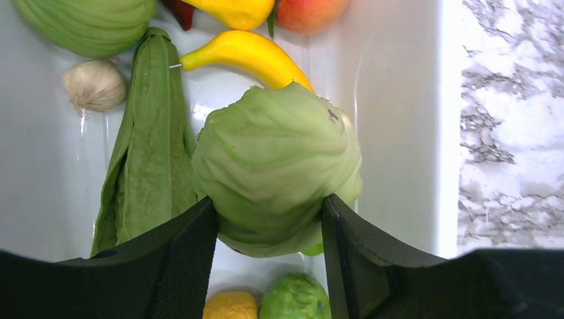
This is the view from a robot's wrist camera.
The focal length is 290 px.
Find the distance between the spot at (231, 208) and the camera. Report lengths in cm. around 12.9 cm
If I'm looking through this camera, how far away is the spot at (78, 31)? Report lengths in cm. around 19.9 cm
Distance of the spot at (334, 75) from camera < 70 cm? yes
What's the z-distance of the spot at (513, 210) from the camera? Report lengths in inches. around 14.6 in
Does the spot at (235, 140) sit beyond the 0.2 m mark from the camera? no
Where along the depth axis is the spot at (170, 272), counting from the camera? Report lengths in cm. around 8.0 cm
